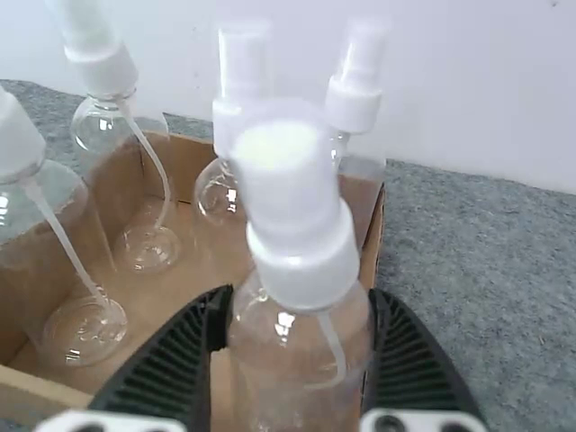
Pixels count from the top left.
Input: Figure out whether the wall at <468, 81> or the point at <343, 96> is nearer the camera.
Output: The point at <343, 96>.
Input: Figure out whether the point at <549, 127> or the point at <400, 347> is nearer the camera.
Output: The point at <400, 347>.
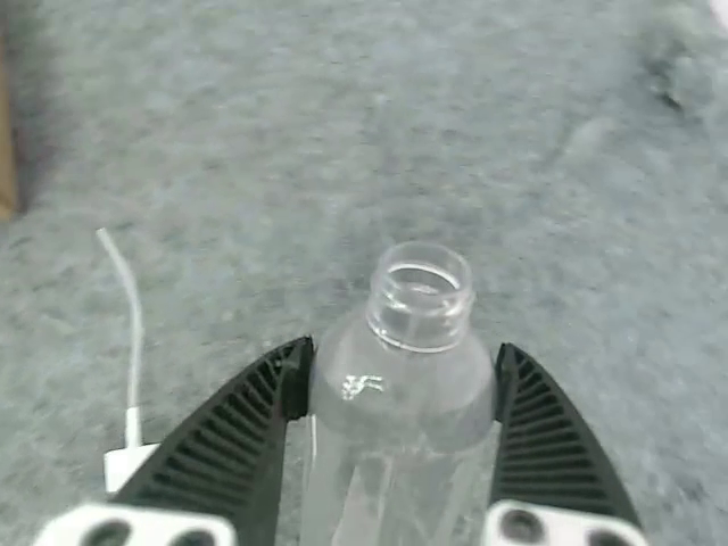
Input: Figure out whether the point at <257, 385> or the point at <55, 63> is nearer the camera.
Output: The point at <257, 385>.
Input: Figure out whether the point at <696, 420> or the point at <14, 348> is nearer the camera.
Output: The point at <14, 348>.
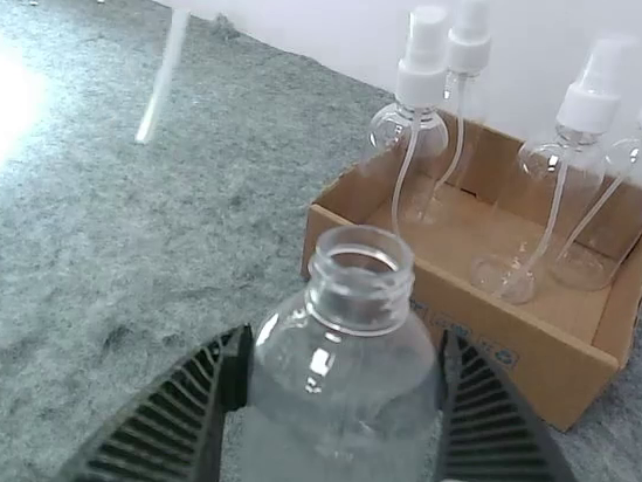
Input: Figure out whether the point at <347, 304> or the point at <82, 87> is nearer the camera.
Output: The point at <347, 304>.
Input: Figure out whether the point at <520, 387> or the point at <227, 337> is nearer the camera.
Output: The point at <227, 337>.
